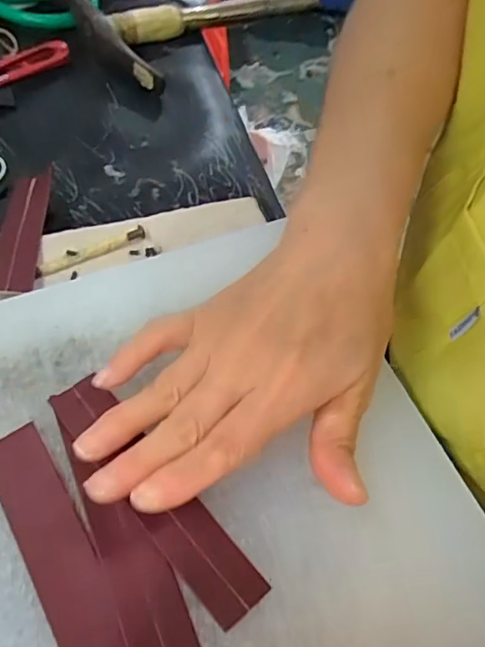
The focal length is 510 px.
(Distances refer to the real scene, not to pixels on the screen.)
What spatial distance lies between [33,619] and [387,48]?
1.124 ft

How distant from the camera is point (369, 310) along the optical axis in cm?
22.5

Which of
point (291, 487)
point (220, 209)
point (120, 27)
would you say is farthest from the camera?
point (120, 27)

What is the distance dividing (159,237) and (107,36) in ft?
0.693

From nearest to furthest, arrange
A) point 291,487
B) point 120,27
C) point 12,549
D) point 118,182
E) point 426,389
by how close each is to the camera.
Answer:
point 12,549 < point 291,487 < point 426,389 < point 118,182 < point 120,27

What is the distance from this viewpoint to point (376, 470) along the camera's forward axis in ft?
0.776

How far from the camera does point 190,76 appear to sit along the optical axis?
19.18 inches

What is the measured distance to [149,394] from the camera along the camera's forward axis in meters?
0.217

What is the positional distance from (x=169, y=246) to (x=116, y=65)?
0.672 ft

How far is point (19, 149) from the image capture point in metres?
0.394

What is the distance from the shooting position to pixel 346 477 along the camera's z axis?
0.197m

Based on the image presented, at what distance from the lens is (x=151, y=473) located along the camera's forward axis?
191 mm

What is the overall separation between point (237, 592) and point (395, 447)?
0.338ft

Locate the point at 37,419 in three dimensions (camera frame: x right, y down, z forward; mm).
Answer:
(-95, 46, 225)

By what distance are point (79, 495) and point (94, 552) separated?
1.03 inches

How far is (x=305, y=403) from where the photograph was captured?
20.8cm

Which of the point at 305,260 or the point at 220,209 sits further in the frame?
the point at 220,209

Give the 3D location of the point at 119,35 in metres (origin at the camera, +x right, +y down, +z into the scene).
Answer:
(-0.102, -0.223, 0.458)

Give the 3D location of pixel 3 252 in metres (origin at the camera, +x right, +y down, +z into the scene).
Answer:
(-0.144, -0.039, 0.309)

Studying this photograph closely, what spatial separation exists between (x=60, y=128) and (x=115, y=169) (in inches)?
2.51

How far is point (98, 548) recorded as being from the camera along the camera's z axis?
0.193 meters

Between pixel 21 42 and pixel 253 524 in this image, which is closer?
pixel 253 524

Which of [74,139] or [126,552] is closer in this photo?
[126,552]
